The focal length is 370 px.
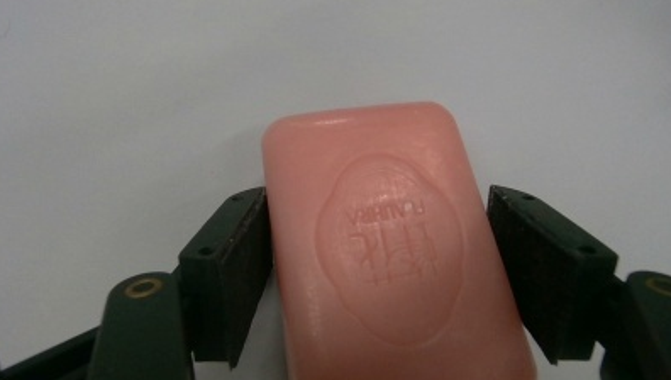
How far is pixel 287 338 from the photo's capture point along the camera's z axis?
0.240ft

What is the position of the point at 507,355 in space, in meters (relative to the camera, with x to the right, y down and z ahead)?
(0.034, 0.032, 0.071)

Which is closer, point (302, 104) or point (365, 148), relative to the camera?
point (365, 148)

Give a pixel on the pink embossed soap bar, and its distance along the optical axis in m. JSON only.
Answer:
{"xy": [397, 251], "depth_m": 0.074}

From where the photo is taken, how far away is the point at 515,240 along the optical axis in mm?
81

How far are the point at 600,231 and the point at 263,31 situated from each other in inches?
5.36

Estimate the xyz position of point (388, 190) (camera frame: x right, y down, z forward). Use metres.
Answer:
(0.012, 0.000, 0.084)

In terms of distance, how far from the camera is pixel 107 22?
0.137m

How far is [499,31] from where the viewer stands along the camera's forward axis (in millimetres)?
144

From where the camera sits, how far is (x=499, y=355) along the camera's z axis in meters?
0.071

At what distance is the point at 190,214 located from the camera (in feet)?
0.368

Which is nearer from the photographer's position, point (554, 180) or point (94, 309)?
point (94, 309)

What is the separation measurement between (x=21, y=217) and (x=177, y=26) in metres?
0.082

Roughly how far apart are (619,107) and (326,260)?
0.429 feet

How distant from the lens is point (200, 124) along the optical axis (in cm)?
12.3

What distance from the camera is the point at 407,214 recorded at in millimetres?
76

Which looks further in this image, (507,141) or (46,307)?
(507,141)
